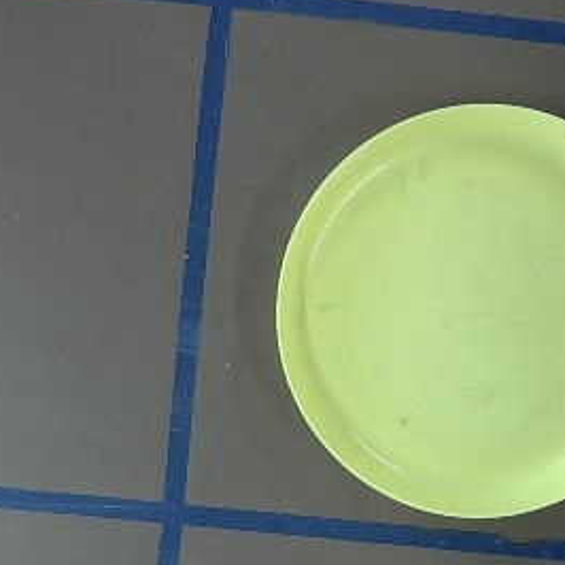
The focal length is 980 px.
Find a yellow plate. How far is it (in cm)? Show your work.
Pixel: (483, 294)
Endpoints: (481, 105), (481, 517)
Size in pixels = 517 - 105 = 412 px
Real size ≈ 18.6 cm
Distance = focal length * real size / size in pixels = 980 * 18.6 / 412 = 44.2 cm
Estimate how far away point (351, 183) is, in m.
0.443
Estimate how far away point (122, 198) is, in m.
0.449
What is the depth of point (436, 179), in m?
0.448
